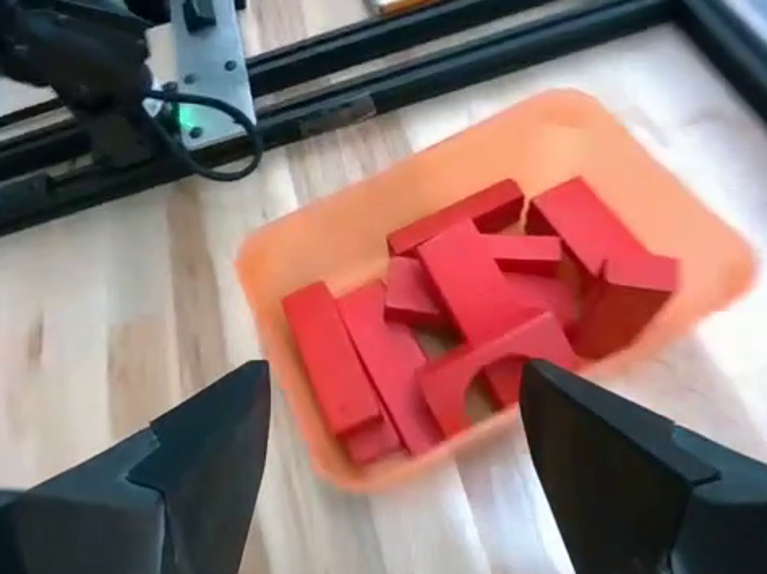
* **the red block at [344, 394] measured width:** 2.5 centimetres
